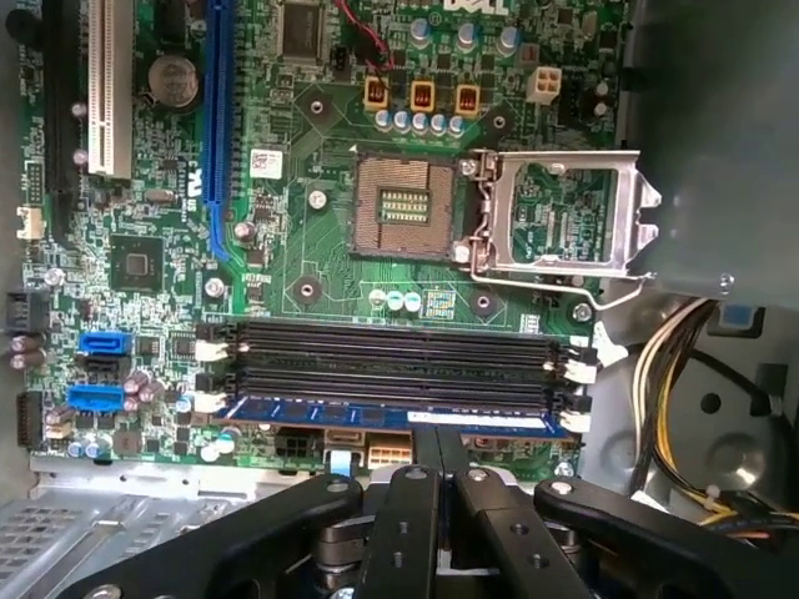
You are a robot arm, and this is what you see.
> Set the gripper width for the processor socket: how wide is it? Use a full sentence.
The real width of the processor socket is roughly 1.6 inches.
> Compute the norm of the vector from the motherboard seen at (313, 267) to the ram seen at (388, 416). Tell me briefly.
Straight-line distance, the motherboard to the ram: 2.7 inches.
